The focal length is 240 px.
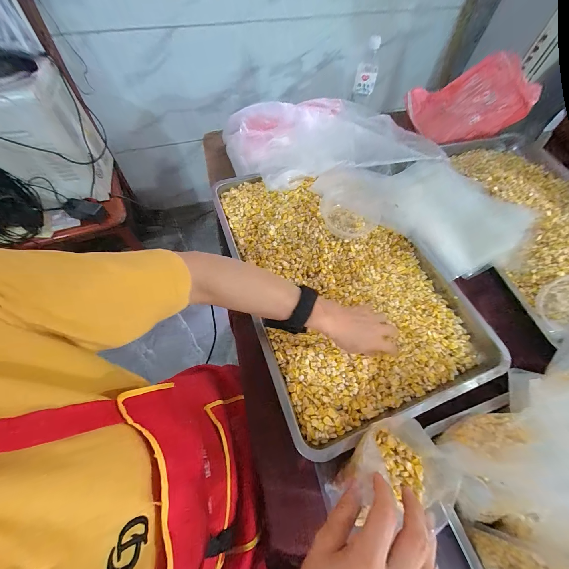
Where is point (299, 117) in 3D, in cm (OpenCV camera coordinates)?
(3.8, -41.7, 59.9)

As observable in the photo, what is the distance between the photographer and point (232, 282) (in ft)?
0.939

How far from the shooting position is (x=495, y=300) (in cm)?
49.0

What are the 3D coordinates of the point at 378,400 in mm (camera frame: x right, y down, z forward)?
(154, 189, 390)

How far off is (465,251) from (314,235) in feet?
1.053

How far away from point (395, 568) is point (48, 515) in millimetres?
230

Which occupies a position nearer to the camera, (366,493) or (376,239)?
(366,493)

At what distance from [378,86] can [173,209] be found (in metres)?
1.364

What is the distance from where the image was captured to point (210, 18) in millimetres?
883

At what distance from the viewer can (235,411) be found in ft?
1.456

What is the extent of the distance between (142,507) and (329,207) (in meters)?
0.507

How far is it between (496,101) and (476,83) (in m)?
0.086

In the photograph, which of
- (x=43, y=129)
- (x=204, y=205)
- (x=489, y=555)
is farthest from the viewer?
(x=204, y=205)

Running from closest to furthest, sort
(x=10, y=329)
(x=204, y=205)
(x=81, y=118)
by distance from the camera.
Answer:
1. (x=10, y=329)
2. (x=81, y=118)
3. (x=204, y=205)

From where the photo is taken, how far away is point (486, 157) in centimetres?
68.2

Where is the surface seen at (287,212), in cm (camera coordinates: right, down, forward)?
(0.7, -15.3, 51.3)

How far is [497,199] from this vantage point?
0.557 m

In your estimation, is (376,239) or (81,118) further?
(81,118)

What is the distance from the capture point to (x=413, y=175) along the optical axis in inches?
22.99

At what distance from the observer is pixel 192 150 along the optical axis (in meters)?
1.164

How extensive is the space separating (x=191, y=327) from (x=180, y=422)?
80.0 centimetres

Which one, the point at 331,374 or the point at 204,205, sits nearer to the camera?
the point at 331,374

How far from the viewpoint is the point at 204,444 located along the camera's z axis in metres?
0.348
